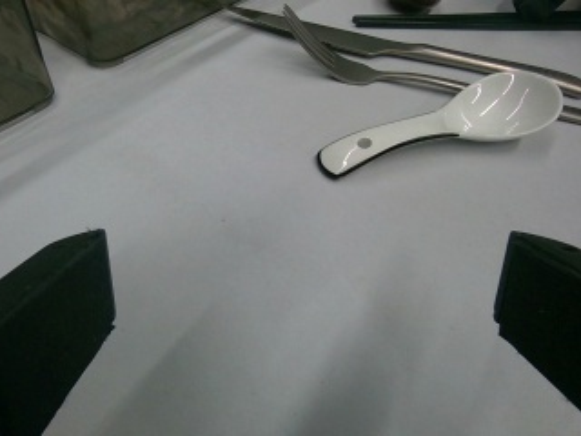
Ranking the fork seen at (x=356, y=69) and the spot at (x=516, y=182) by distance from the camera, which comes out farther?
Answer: The fork seen at (x=356, y=69)
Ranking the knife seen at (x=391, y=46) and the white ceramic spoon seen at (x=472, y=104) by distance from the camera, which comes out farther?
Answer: The knife
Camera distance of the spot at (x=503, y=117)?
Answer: 20.1 centimetres
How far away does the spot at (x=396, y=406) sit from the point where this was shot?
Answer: 11.8 centimetres
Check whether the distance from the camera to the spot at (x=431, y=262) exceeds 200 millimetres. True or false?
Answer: False
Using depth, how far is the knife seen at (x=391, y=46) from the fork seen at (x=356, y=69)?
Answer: 3.7 centimetres
